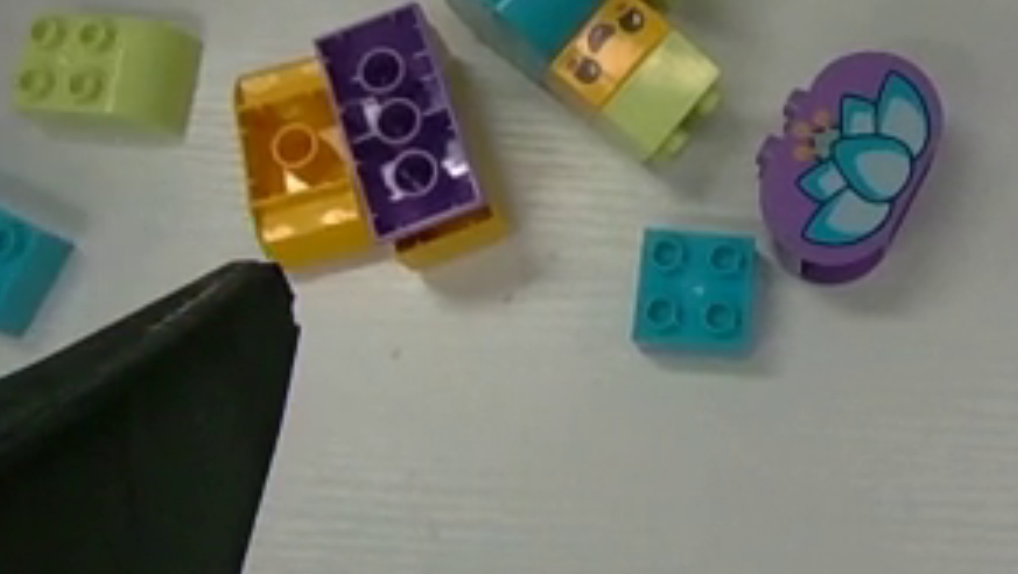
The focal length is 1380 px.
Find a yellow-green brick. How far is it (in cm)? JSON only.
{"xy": [92, 68], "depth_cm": 41.6}
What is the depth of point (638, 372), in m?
0.39
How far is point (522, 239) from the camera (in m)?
0.41
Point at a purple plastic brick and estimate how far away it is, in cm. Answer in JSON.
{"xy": [848, 166], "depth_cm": 37.4}
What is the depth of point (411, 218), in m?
0.38
